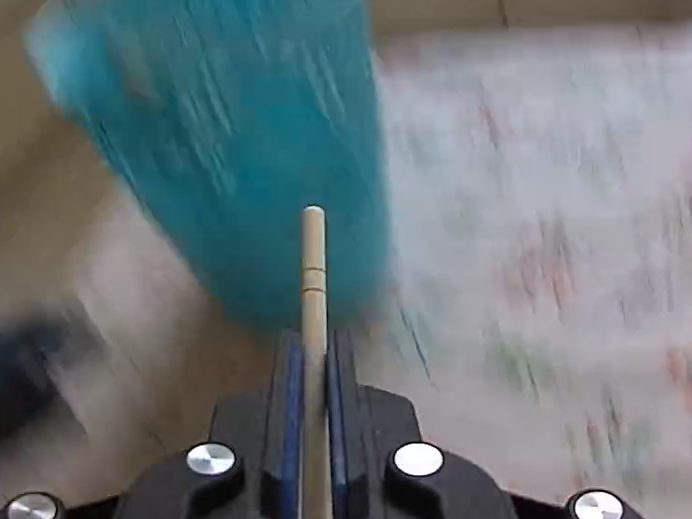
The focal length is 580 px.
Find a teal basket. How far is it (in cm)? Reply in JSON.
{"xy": [219, 74], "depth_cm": 16.7}
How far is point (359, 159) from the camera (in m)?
0.221
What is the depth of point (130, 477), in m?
0.235
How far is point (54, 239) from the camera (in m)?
1.138
